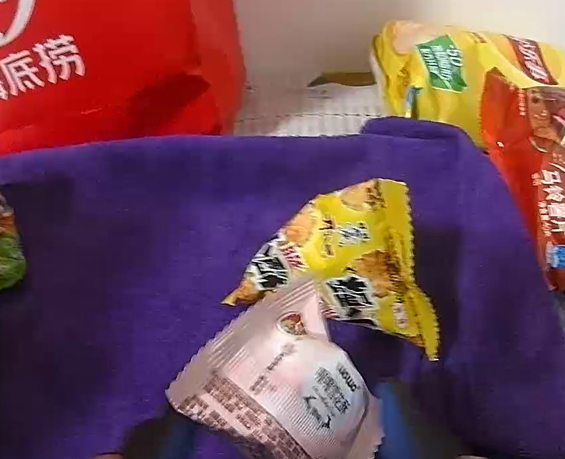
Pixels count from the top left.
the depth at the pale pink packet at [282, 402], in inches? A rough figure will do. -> Around 4 inches.
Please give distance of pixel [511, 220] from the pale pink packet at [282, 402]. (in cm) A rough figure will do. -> Around 11 centimeters.
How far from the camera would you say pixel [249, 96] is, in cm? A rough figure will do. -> Around 30 centimeters.
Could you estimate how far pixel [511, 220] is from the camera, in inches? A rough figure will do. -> Around 6 inches.
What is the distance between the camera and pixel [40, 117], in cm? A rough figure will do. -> Around 22 centimeters.
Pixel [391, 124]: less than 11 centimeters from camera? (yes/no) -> No.
